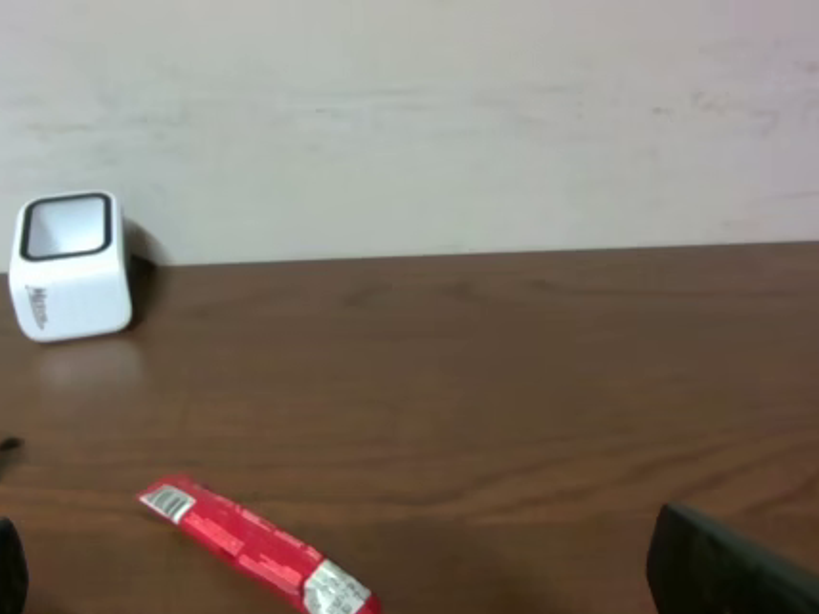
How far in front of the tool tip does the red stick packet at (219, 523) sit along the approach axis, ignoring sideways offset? 16.6 centimeters
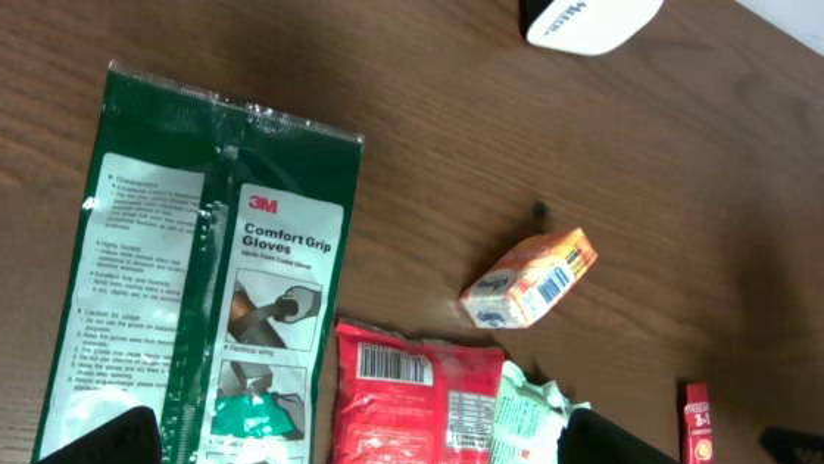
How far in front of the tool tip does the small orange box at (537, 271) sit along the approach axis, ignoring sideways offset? 18.0 centimeters
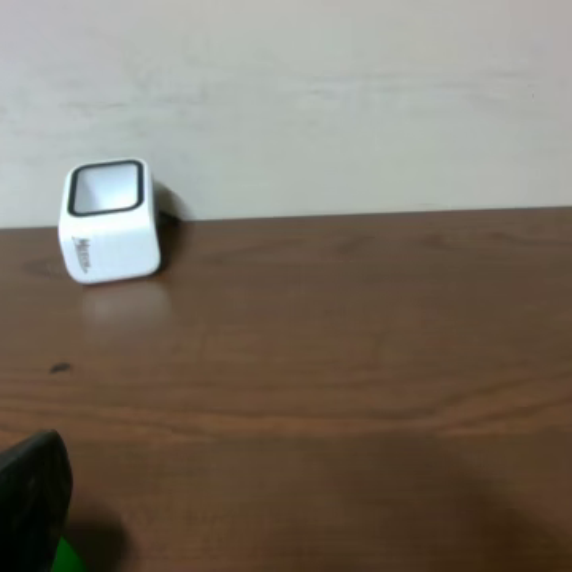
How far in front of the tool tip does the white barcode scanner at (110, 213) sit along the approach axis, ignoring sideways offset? 39.1 centimeters
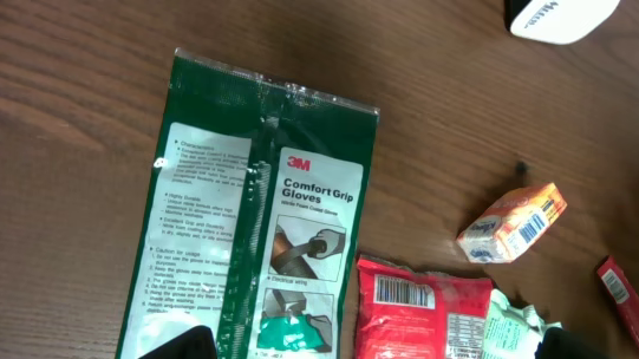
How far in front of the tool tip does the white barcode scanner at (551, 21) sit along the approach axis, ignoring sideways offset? 31.4 centimeters
